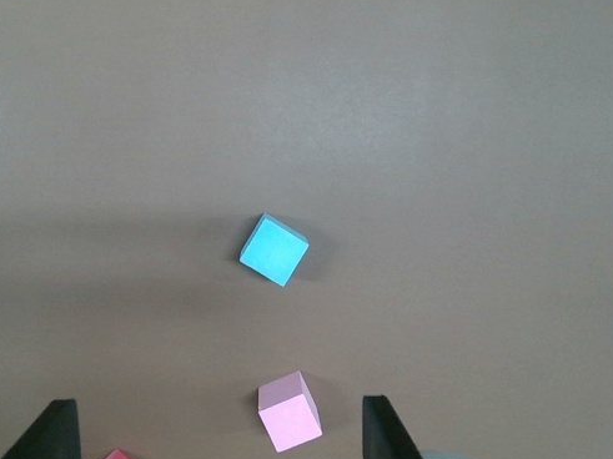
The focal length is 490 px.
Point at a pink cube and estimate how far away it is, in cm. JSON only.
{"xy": [289, 412], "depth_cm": 58.0}
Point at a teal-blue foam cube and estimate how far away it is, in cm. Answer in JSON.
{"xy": [274, 250], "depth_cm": 55.8}
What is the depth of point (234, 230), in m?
0.61
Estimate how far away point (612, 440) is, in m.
0.65
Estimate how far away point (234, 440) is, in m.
0.65
